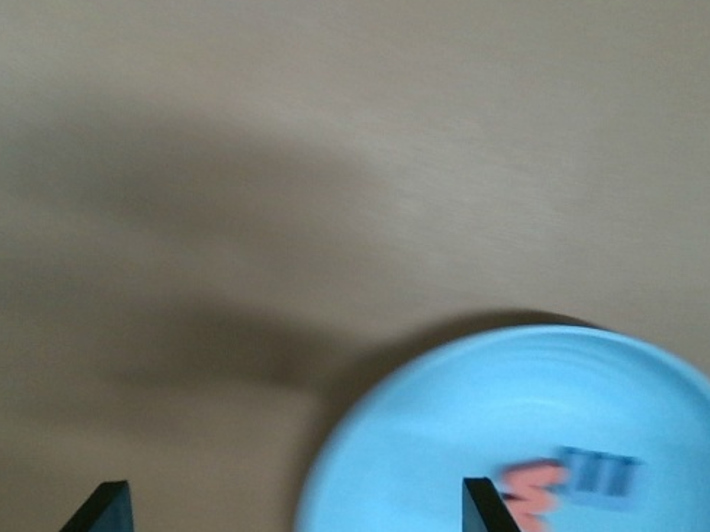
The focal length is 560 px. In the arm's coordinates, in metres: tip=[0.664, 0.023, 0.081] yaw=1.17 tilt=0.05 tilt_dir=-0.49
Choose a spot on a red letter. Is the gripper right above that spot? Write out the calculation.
Red letter: pixel (533, 493)
Going straight down, the gripper lands at: (309, 386)
Gap right in the image ≈ 0.100 m
Gap up in the image ≈ -0.051 m
Image right, in the arm's axes = (cos(yaw), sin(yaw)) = (cos(1.17), sin(1.17)) = (0.390, 0.921)
Image up, in the arm's axes = (-sin(yaw), cos(yaw)) = (-0.921, 0.390)
Move = gap right × image right + gap up × image up = 0.100 × (0.390, 0.921) + (-0.051) × (-0.921, 0.390) = (0.086, 0.072) m
Target = tip + move = (0.664, 0.023) + (0.086, 0.072) = (0.750, 0.095) m
Distance to move = √(0.086² + 0.072²) = 0.112 m
Lined up (within 0.02 m)? 0.112 ≥ 0.02, so no
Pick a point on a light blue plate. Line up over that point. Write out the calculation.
Light blue plate: pixel (448, 410)
Going straight down, the gripper lands at: (309, 386)
Gap right in the image ≈ 0.060 m
Gap up in the image ≈ -0.011 m
Image right, in the arm's axes = (cos(yaw), sin(yaw)) = (cos(1.17), sin(1.17)) = (0.390, 0.921)
Image up, in the arm's axes = (-sin(yaw), cos(yaw)) = (-0.921, 0.390)
Move = gap right × image right + gap up × image up = 0.060 × (0.390, 0.921) + (-0.011) × (-0.921, 0.390) = (0.034, 0.051) m
Target = tip + move = (0.664, 0.023) + (0.034, 0.051) = (0.698, 0.074) m
Distance to move = √(0.034² + 0.051²) = 0.061 m
Lined up to begin with (within 0.02 m)? 0.061 ≥ 0.02, so no
